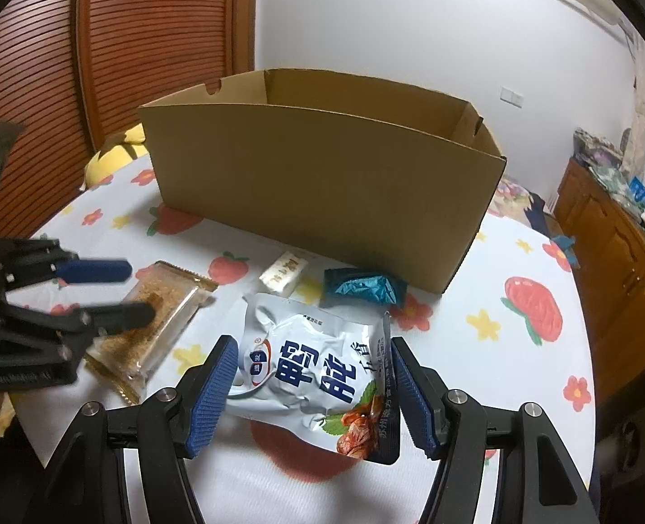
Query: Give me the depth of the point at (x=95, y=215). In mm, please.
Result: 267 mm
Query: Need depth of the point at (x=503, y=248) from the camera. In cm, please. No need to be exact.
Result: 26 cm
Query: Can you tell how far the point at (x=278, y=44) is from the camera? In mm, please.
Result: 1650 mm
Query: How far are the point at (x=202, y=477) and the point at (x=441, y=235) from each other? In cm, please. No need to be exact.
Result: 21 cm
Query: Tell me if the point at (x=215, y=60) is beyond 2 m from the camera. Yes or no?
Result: no
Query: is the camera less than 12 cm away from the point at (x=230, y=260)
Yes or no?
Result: no
